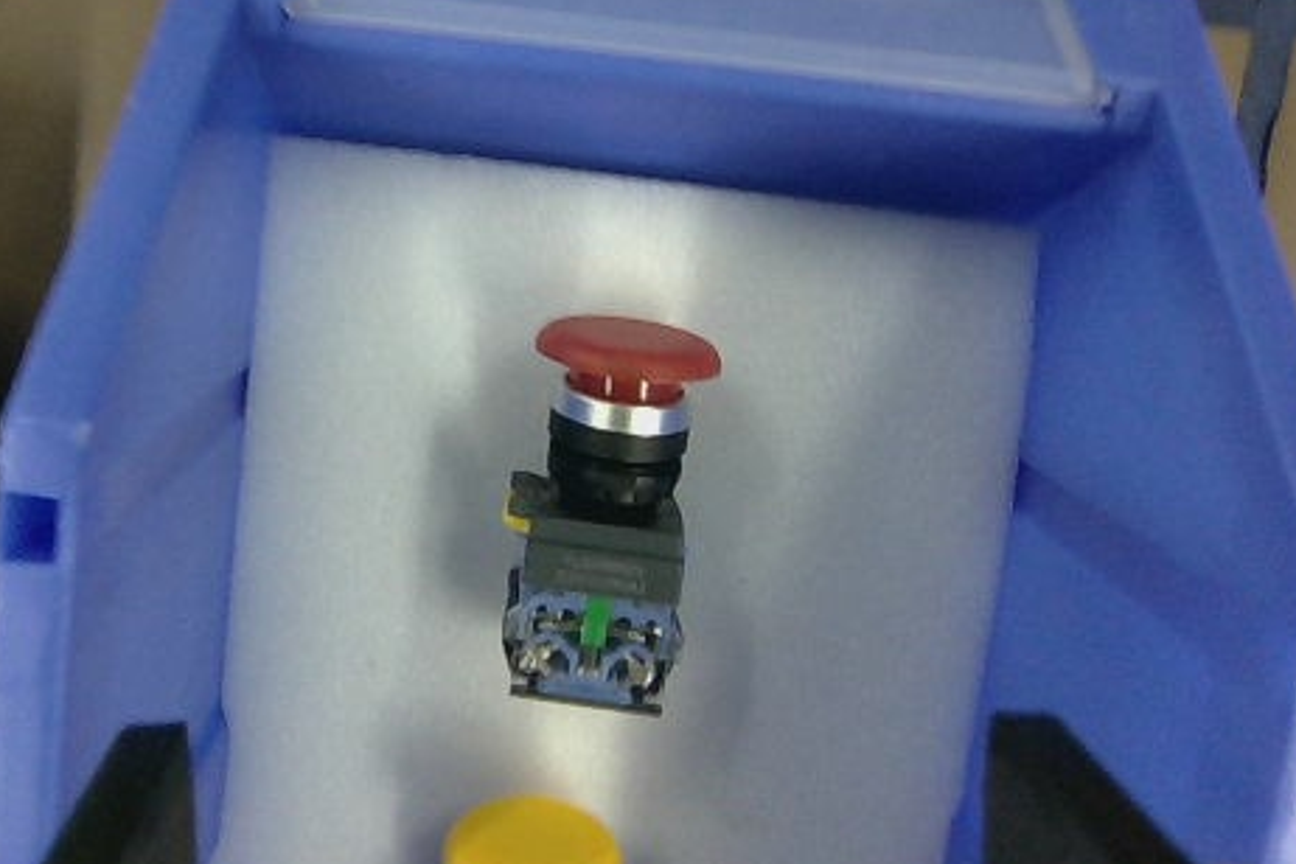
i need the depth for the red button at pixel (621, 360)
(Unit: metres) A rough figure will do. 0.26
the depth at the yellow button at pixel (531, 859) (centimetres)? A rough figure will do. 28
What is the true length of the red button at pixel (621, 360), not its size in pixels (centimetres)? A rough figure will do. 4
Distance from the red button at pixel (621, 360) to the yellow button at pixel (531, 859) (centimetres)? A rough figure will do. 11
